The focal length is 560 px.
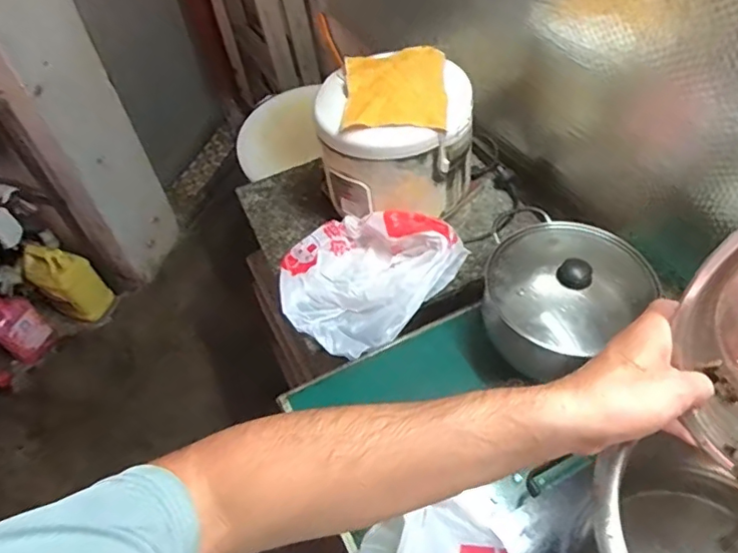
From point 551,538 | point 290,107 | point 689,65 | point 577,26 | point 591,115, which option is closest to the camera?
point 551,538

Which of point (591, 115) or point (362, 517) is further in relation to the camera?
point (591, 115)

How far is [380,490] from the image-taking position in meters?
0.36

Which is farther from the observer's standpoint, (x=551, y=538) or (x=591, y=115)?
(x=591, y=115)

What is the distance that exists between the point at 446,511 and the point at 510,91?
828 millimetres

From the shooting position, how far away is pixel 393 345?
35.03 inches

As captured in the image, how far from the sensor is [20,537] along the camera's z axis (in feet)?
0.92

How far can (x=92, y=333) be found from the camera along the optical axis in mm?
2212

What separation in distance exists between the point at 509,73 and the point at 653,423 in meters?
0.90

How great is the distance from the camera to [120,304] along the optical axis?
220.5 cm

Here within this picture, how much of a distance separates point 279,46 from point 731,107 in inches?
57.90

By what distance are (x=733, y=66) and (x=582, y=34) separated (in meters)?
0.24

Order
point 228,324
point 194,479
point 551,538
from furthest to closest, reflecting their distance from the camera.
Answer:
1. point 228,324
2. point 551,538
3. point 194,479

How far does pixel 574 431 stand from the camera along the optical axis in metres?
0.35

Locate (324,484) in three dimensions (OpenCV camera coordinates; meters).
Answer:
(-0.028, 0.129, 0.351)

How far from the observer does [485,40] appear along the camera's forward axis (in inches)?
42.85

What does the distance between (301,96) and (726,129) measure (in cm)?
100.7

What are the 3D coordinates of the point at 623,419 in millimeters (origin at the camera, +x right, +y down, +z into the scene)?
(158, 89, 352)

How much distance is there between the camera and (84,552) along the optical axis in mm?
285

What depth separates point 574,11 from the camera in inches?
32.43

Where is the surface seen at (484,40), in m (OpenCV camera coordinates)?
(0.223, -0.456, 1.090)

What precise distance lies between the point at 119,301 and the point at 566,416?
2.12 metres

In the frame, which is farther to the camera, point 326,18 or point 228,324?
point 228,324
